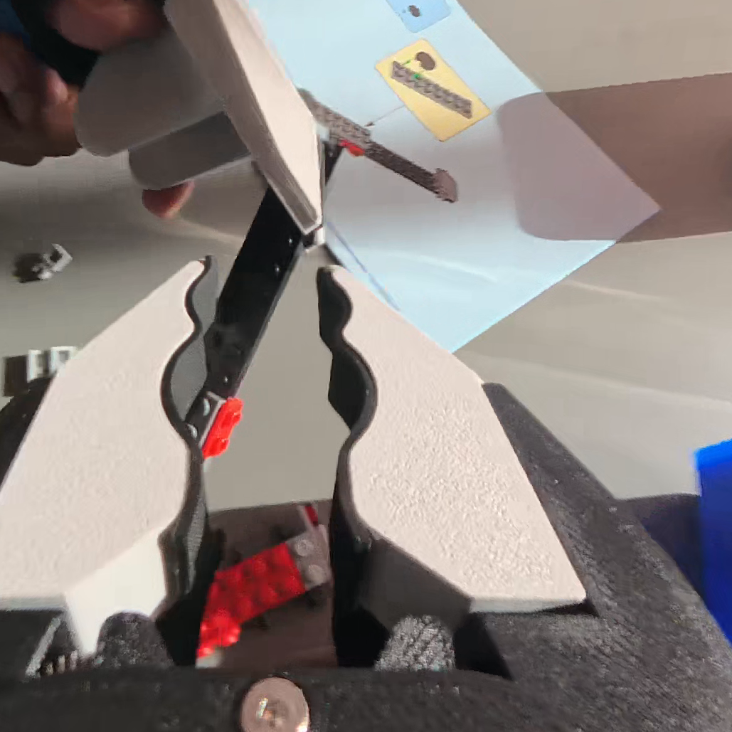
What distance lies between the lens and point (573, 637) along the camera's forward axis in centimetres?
6.8

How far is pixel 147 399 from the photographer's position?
86 mm

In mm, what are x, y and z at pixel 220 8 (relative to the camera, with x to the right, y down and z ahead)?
(-34, -83, 122)

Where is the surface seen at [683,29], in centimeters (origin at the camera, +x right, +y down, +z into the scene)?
(14.7, -16.2, 28.9)

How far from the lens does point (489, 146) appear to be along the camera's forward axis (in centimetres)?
25.6

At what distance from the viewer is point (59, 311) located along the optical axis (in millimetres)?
209

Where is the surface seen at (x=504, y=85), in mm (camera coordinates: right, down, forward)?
(60, -130, 266)

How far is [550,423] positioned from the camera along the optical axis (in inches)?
8.92

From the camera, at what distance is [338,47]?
25.8 cm

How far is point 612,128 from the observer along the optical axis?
0.268m

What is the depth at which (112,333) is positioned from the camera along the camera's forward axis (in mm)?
99

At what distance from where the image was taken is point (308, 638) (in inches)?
7.64
